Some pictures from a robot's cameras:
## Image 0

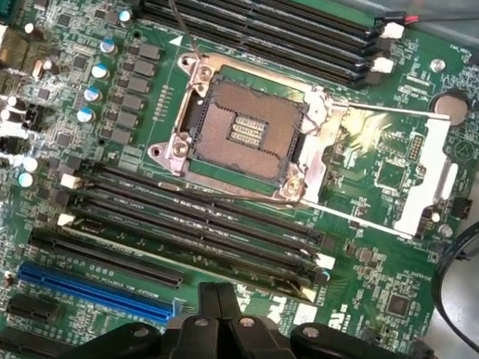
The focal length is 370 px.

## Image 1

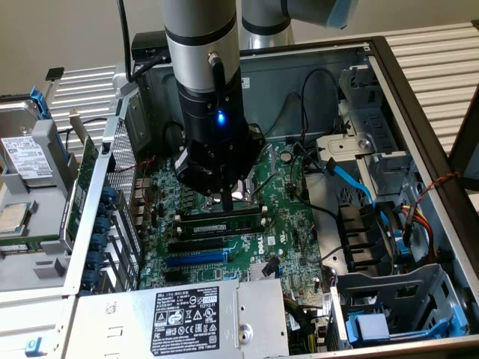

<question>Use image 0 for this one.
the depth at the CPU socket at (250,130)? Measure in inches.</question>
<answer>8.6 inches</answer>
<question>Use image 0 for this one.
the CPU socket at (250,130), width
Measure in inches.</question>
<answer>2.3 inches</answer>
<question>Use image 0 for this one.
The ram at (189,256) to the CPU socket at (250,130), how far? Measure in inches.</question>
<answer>3.2 inches</answer>
